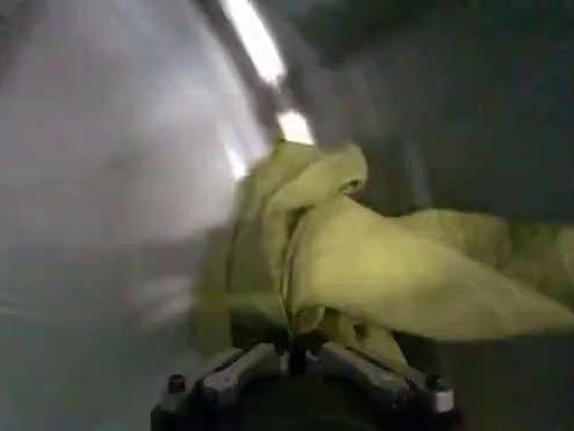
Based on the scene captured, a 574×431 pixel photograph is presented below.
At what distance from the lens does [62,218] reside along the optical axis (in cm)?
22.8

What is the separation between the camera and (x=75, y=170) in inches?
9.08

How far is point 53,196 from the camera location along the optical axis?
0.23 m

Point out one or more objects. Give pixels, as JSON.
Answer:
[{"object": "clothes", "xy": [386, 264]}]

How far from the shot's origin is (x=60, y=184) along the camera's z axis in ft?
0.75

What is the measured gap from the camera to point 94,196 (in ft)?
0.77

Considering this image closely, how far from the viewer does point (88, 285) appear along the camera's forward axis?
23.3cm
